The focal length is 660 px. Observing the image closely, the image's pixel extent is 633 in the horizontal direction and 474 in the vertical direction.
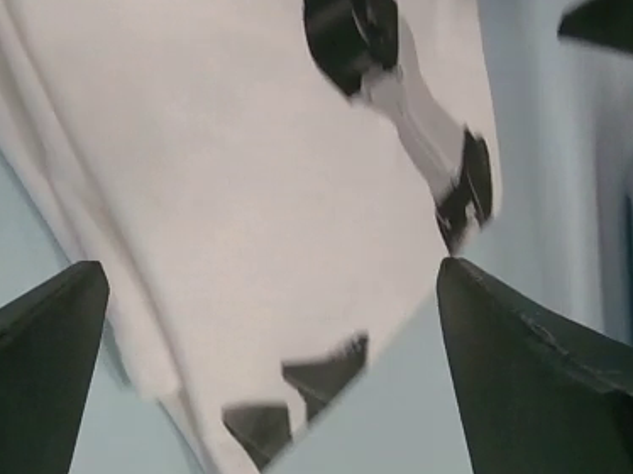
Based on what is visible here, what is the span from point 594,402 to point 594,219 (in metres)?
0.504

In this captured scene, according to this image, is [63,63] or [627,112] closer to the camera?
[63,63]

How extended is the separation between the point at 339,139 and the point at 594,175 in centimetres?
33.5

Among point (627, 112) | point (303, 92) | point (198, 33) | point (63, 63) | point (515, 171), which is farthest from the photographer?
point (627, 112)

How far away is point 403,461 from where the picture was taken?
37.6cm

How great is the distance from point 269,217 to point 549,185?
289mm

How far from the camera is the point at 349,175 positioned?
11.24 inches

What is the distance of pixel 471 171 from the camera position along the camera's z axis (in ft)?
1.192

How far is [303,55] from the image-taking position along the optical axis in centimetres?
25.9

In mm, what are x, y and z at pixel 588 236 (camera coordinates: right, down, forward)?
(217, -2, 542)

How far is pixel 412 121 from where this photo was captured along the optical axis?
313 mm

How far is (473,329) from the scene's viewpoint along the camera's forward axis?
13.0 centimetres

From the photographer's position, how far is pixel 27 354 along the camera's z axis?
0.103 meters

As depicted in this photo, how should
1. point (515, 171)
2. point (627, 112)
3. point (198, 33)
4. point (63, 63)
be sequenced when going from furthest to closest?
point (627, 112) → point (515, 171) → point (198, 33) → point (63, 63)

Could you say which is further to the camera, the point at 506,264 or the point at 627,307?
the point at 627,307

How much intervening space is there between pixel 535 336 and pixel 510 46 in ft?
1.162

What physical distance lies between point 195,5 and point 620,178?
0.467 meters

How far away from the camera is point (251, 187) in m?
0.248

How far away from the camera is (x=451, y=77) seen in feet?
1.105

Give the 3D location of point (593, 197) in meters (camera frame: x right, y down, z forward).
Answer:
(0.221, -0.033, 0.539)

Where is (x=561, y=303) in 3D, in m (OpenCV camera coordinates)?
(0.187, 0.050, 0.520)

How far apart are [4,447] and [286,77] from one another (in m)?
0.187

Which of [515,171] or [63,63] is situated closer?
[63,63]
